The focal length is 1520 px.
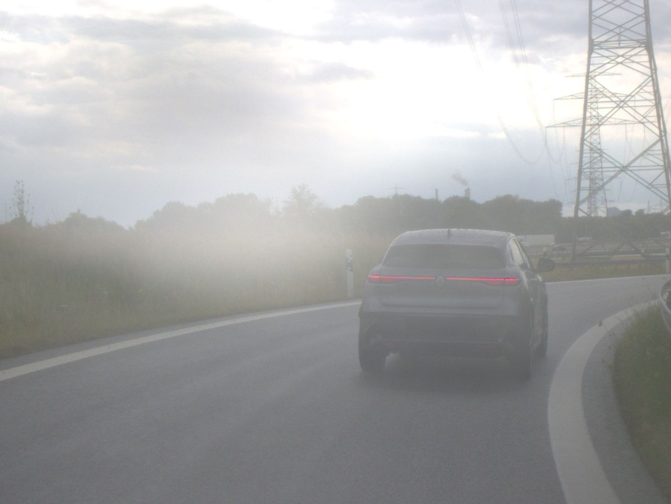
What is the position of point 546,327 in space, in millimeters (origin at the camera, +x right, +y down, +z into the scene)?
(1998, 706, 14386)

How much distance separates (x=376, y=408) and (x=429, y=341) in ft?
2.65

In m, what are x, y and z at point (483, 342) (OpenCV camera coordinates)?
(1.40, 0.85, 14.33)

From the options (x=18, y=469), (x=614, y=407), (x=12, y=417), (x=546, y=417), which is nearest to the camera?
(x=18, y=469)

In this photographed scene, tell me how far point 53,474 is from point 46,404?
3.22m

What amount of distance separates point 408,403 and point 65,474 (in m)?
5.66

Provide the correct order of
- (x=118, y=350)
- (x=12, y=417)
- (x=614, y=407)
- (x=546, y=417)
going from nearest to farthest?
(x=12, y=417) → (x=614, y=407) → (x=546, y=417) → (x=118, y=350)

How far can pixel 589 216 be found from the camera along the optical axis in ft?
46.4

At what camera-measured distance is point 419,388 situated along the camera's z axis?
14.4 meters

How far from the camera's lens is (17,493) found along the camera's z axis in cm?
861

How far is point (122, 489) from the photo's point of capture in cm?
872

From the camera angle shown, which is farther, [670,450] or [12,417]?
[12,417]

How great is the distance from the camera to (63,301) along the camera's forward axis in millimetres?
28471

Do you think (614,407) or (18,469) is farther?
(614,407)

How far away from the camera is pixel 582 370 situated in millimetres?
16868

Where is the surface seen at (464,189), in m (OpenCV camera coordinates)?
(1.22, -0.59, 14.35)

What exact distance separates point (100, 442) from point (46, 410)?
76.6 inches

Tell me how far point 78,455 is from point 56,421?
1851 mm

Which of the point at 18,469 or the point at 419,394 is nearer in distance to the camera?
the point at 18,469

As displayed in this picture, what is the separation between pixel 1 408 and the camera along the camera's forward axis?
12304mm

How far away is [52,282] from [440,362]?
17.3 meters

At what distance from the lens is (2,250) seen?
96.6 ft

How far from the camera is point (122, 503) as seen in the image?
8.30 m
